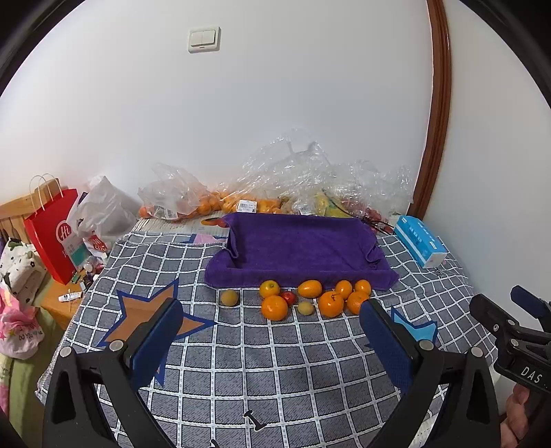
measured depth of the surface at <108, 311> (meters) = 0.265
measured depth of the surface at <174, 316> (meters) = 0.093
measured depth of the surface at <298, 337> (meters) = 0.290
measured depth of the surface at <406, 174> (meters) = 0.568
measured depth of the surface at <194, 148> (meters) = 0.552
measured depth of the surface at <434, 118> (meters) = 0.497
